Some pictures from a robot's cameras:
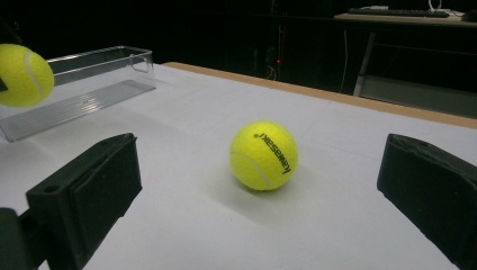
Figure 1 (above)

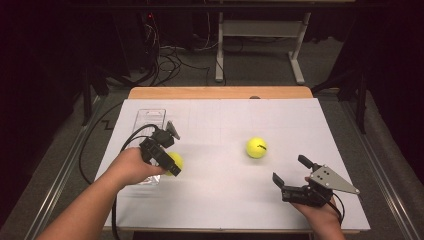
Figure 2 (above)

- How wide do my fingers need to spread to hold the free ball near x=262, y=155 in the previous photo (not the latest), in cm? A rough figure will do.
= 6
